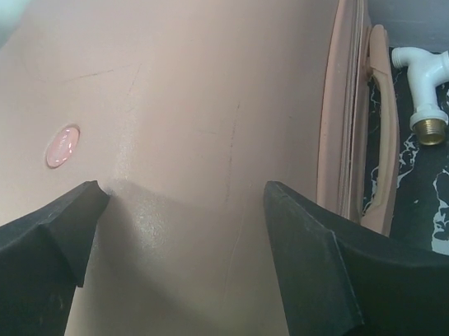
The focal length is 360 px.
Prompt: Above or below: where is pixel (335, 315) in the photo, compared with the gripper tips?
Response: Below.

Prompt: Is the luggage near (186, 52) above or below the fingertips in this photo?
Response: Above.

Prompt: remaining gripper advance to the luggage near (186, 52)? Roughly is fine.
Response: Approximately 7 centimeters.

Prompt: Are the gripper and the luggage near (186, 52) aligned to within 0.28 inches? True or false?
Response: false

